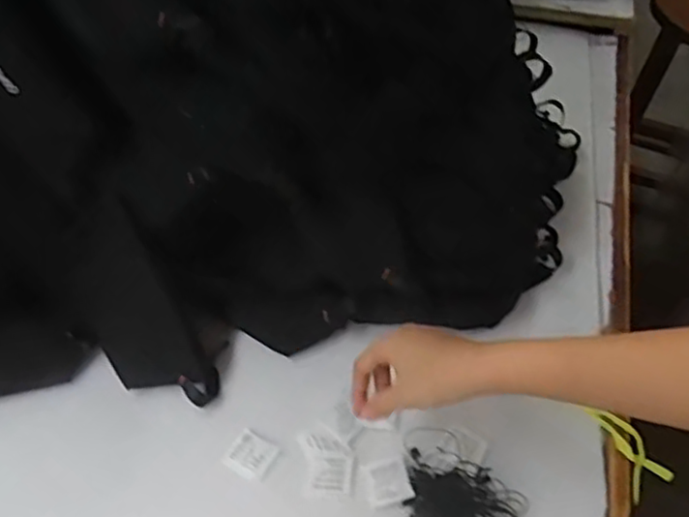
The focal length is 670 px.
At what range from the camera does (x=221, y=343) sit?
2.269 ft

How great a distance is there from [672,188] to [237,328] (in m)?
1.221

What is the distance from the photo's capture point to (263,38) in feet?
1.839

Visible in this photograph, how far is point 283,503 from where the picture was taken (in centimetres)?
59.8

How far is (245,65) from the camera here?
0.567m

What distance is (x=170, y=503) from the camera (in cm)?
60.7

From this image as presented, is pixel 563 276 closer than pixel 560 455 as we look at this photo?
No

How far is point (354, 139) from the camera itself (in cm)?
60.6

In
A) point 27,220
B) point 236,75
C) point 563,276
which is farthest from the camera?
point 563,276

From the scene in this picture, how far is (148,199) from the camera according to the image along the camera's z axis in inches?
24.79

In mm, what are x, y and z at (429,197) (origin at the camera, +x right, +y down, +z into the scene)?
(81, -59, 643)

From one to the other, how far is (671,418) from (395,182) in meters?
0.312

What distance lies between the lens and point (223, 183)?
0.620m

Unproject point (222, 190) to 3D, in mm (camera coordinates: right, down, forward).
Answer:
(-113, -63, 623)

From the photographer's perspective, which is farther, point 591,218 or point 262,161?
point 591,218

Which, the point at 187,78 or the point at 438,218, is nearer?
the point at 187,78

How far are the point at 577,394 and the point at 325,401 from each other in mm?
268

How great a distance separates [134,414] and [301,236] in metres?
0.235

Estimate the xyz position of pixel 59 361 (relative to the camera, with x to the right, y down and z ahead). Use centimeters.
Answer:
(-27.8, 10.1, 65.7)

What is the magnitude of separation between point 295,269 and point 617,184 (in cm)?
42.4

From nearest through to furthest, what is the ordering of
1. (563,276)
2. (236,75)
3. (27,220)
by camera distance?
(236,75) < (27,220) < (563,276)

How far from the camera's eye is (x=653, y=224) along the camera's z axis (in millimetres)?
1629

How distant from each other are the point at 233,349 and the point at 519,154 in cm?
36.3
